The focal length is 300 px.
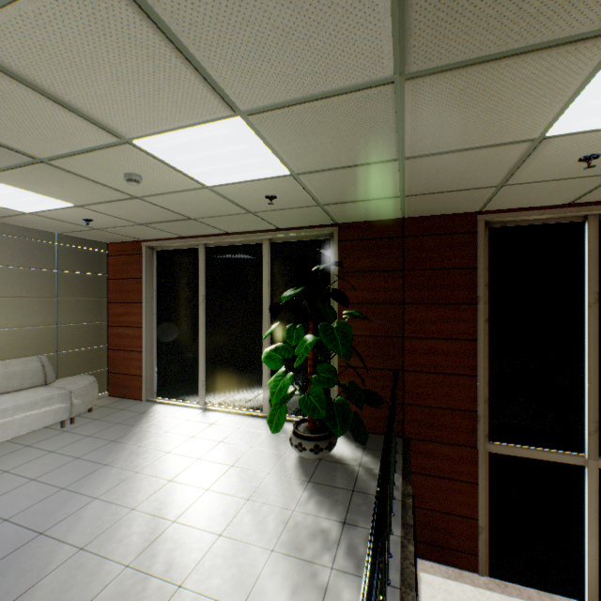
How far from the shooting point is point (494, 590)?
13.0 ft

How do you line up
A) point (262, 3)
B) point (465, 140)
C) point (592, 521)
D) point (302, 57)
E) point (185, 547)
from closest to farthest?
point (262, 3)
point (302, 57)
point (465, 140)
point (185, 547)
point (592, 521)

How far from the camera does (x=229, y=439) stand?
4465 millimetres

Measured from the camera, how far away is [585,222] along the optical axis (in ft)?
12.9

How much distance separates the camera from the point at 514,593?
12.8 feet

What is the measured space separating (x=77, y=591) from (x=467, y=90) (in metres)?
4.19

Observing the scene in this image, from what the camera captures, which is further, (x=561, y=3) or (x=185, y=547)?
(x=185, y=547)

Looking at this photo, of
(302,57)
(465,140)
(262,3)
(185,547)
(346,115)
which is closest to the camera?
(262,3)

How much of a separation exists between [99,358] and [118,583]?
200 inches

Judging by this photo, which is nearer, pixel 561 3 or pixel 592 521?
pixel 561 3

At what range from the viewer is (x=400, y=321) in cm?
452

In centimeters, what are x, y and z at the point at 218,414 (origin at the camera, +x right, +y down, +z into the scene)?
(-148, 206, 542)

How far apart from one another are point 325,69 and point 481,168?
6.45ft

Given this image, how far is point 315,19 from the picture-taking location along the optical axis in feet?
4.32

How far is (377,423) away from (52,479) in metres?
4.21

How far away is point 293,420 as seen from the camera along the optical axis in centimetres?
508

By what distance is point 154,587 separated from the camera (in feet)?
7.07

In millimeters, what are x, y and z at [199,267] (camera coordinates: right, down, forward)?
(-1963, -648, 5844)

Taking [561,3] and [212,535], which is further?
[212,535]

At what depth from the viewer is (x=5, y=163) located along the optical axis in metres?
2.71

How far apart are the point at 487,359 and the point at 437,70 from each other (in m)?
3.88

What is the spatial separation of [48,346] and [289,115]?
19.5ft

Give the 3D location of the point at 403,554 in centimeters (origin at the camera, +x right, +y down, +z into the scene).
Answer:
(83, 206, 244)
